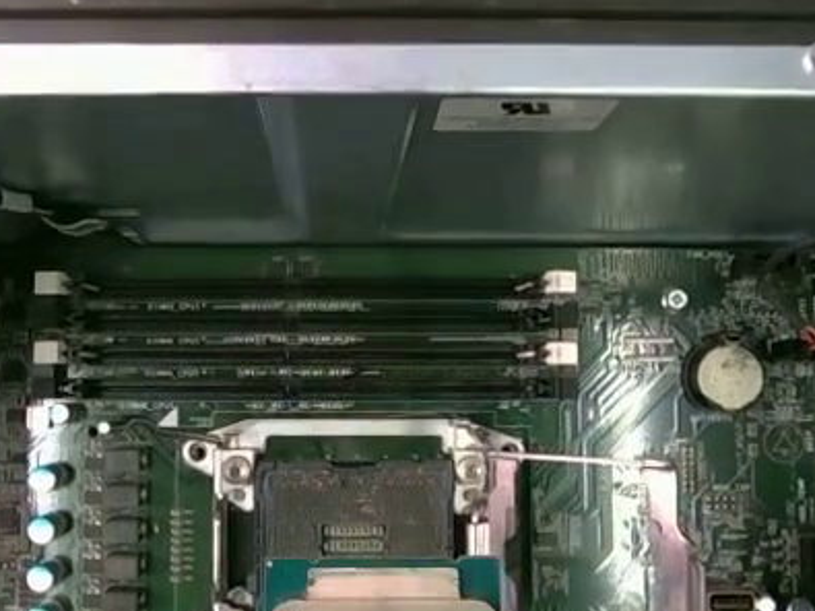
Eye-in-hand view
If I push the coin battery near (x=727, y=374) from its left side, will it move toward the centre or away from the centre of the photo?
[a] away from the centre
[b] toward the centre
a

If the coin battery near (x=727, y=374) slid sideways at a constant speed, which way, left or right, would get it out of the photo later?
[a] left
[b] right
a

